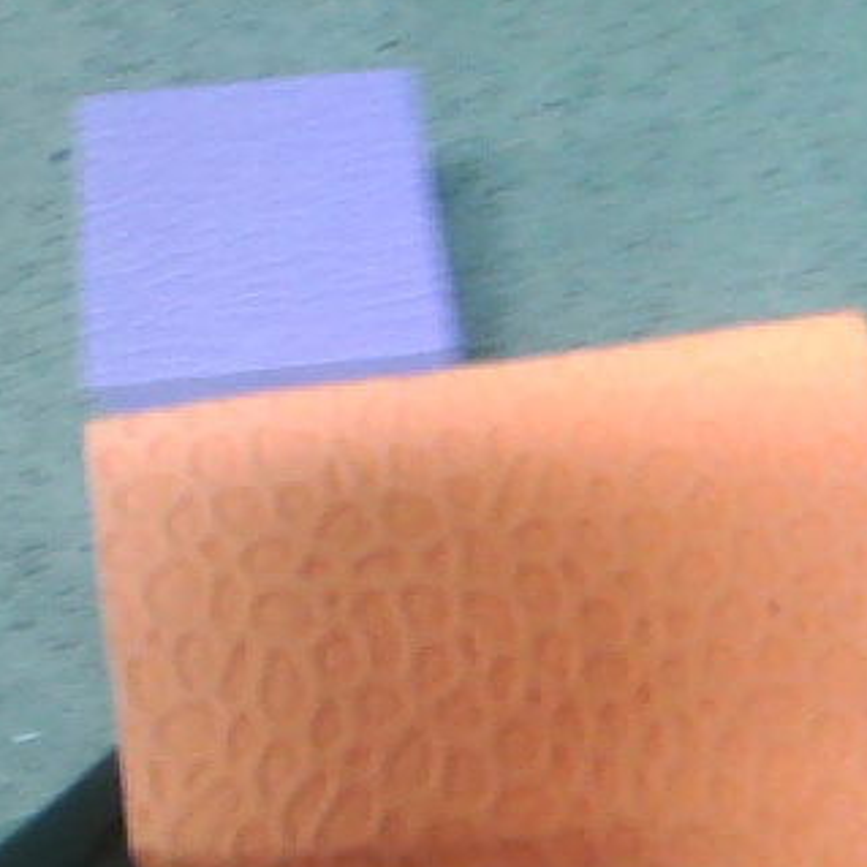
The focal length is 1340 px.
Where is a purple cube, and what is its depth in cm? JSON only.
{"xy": [259, 213], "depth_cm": 21.6}
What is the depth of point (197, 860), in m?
0.084
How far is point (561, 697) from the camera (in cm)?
8.6
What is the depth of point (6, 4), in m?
0.306
